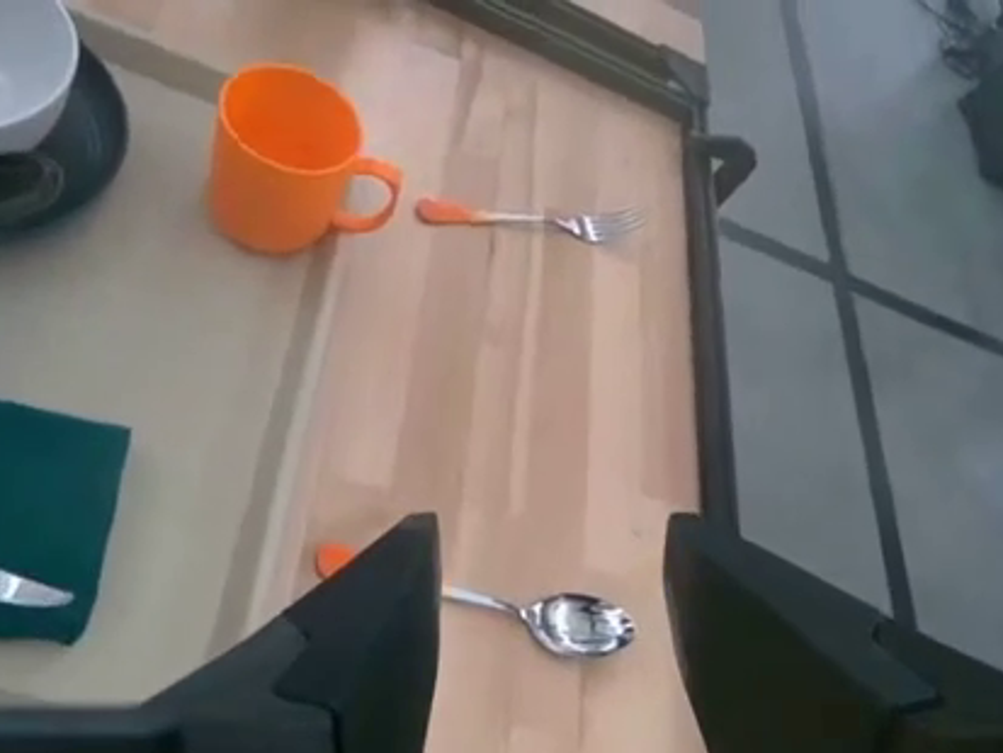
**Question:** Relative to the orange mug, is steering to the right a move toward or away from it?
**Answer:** away from

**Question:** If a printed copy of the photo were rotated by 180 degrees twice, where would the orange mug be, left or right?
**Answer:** left

